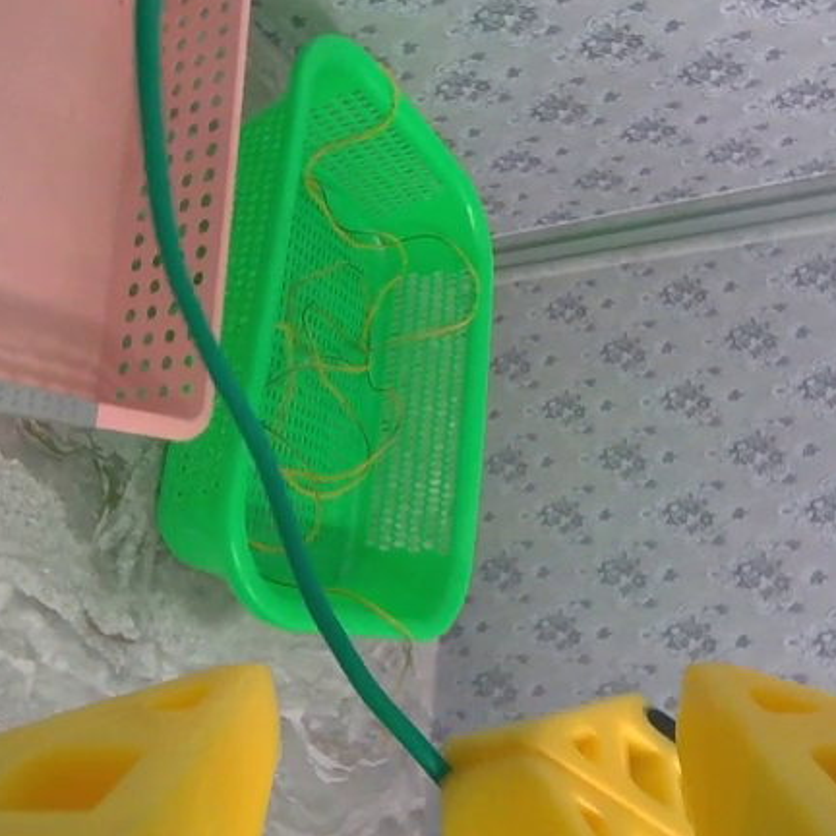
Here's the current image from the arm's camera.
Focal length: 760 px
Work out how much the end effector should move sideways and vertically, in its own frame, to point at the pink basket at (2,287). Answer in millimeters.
It's 233 mm to the left and 30 mm down in the gripper's frame.
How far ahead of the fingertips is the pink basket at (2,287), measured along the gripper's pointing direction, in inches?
11.5 in ahead.
